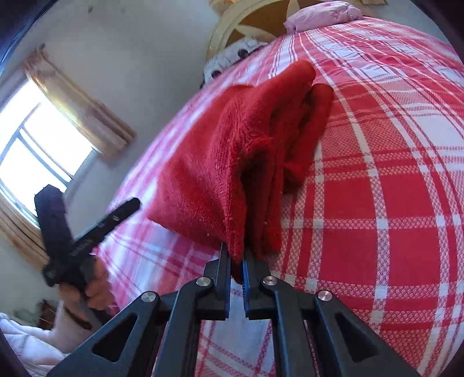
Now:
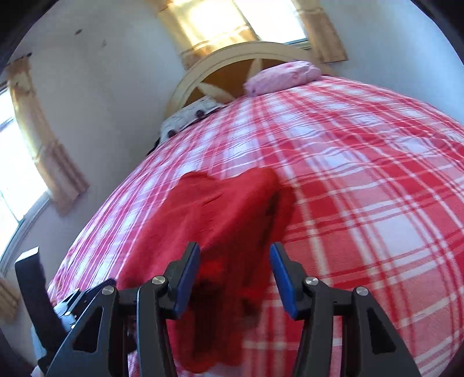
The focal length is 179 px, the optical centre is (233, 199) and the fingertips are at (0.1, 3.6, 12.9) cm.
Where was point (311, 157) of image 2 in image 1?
[351, 70]
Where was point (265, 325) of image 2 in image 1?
[306, 201]
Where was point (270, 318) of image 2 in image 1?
[311, 193]
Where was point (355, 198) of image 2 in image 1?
[395, 97]
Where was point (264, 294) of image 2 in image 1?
[306, 171]
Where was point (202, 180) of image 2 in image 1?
[242, 89]
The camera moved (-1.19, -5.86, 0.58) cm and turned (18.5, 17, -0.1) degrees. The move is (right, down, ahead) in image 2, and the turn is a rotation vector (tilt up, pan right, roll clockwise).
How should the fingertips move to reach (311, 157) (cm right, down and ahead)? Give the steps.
Match in image 1: (351, 70)
Lens distortion: too large to triangulate
Depth ≈ 27.7 cm
Right of the camera ≈ 13.2 cm
Down from the camera ≈ -7.1 cm
Offset = (right, down, depth) − fingertips = (13.2, -7.1, 27.7) − (0.1, 3.6, 12.9) = (13.1, -10.7, 14.8) cm
Would the fingertips close on that exact spot? no
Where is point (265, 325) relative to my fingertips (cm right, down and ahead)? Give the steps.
Match in image 1: (306, 201)
Lens distortion: too large to triangulate
Depth ≈ 11.2 cm
Right of the camera ≈ 2.5 cm
Down from the camera ≈ 9.8 cm
Offset = (right, down, depth) − fingertips = (2.5, 9.8, 11.2) − (0.1, 3.6, 12.9) = (2.4, 6.2, -1.7) cm
Would the fingertips close on that exact spot? no
